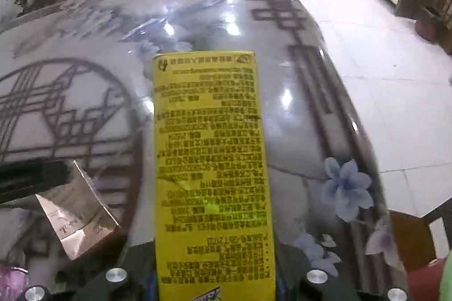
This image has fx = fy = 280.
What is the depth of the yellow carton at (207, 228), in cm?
9.2
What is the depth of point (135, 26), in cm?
37.7
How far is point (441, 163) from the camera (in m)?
1.063
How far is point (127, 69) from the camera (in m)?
0.322
